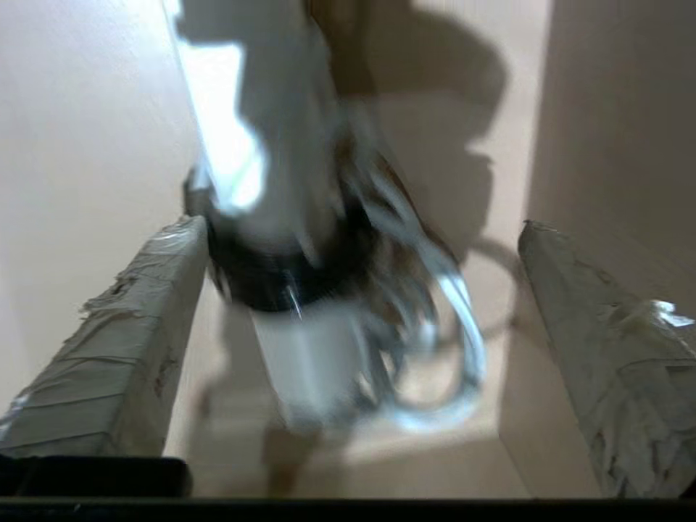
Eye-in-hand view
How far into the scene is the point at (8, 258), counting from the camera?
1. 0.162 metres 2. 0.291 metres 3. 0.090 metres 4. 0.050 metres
1
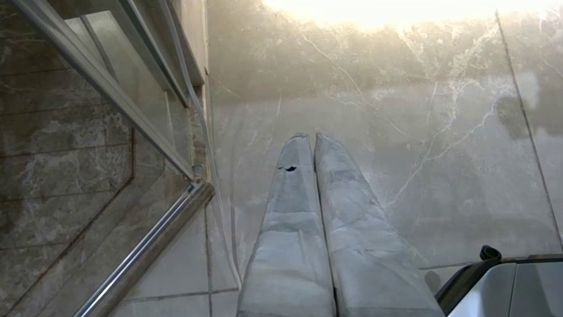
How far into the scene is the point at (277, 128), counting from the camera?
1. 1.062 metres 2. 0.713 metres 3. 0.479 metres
2
